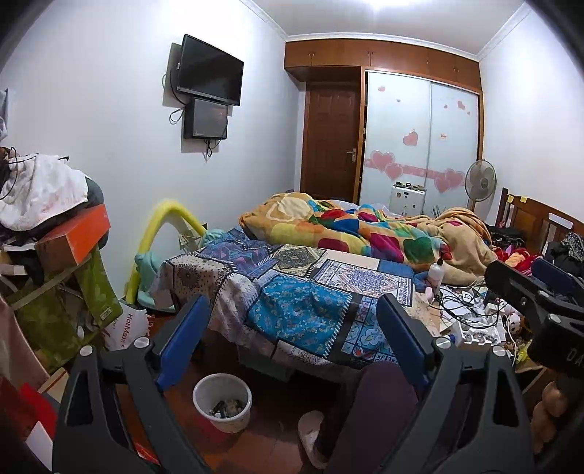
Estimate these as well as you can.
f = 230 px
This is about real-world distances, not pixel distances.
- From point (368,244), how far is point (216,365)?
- roughly 867 millimetres
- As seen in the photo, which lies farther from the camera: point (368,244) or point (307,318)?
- point (368,244)
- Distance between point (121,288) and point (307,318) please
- roughly 1125 millimetres
